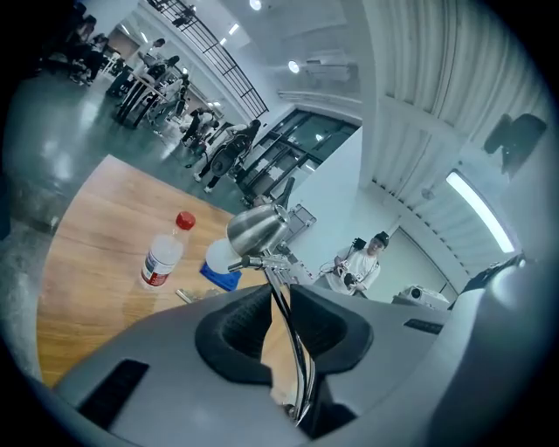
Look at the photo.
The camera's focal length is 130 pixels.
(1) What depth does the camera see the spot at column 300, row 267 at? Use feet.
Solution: 8.7 feet from the camera.
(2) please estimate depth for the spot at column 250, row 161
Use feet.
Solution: Maybe 16.6 feet.
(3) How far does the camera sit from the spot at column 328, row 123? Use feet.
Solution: Its depth is about 13.6 feet.
